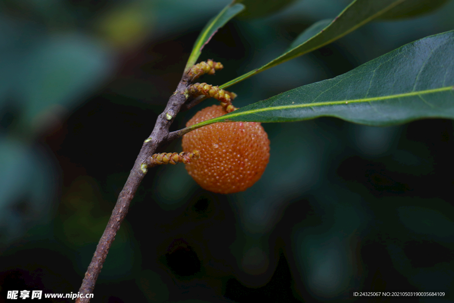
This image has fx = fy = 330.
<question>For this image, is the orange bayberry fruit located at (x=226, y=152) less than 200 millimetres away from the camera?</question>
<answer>yes</answer>
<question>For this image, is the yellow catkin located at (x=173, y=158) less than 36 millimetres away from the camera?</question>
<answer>no</answer>
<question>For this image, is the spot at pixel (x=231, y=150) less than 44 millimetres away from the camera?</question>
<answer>no</answer>
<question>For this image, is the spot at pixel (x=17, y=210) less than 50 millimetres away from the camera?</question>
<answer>no</answer>
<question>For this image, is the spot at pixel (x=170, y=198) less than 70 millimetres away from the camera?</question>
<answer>no</answer>
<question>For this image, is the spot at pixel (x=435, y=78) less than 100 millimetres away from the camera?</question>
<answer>yes</answer>
